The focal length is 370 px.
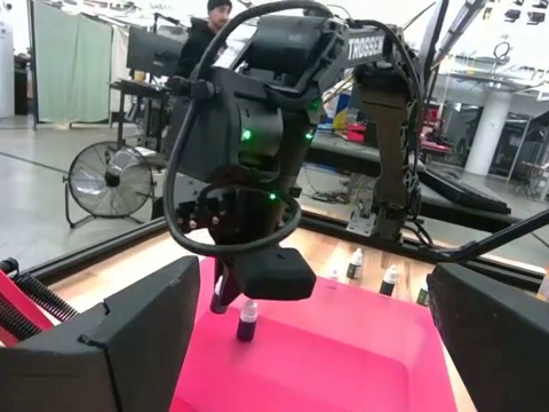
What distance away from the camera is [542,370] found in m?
0.065

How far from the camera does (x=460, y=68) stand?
4475 millimetres

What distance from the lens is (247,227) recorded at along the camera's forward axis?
0.286m

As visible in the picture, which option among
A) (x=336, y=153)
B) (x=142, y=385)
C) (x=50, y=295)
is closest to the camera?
(x=142, y=385)

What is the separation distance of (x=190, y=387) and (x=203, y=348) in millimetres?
56

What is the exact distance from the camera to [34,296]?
8.71 inches

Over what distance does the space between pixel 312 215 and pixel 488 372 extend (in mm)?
925

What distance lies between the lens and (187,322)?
0.301 feet

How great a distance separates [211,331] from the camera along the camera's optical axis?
0.431 m

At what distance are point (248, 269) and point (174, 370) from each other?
0.194 metres

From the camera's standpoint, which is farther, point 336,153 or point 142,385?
point 336,153

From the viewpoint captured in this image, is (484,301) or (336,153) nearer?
(484,301)

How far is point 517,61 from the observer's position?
4275 mm

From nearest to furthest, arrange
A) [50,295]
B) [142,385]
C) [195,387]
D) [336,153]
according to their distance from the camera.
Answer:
[142,385] < [50,295] < [195,387] < [336,153]

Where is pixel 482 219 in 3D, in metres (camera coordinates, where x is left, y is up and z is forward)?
(-0.757, -0.048, 1.322)

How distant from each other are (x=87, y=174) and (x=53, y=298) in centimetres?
259.8

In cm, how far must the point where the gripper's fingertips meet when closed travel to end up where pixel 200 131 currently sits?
17.3

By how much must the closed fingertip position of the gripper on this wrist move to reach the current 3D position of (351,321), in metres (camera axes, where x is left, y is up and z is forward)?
(-0.080, -0.119, 0.334)

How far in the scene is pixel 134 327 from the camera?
0.065m

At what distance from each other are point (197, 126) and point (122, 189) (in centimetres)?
259.4

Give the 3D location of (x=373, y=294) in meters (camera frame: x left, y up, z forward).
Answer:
(-0.115, -0.103, 0.425)

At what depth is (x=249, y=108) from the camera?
25.3cm

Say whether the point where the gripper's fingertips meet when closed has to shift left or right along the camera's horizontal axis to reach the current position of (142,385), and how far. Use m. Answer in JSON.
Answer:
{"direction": "left", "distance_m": 0.038}

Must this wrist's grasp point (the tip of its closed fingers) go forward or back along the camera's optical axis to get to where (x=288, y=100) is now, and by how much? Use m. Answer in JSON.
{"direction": "forward", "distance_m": 0.165}

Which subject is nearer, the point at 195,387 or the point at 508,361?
the point at 508,361

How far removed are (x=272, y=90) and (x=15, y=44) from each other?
5230 millimetres

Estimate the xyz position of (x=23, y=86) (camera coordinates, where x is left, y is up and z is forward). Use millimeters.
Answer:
(3016, 1438, 4508)
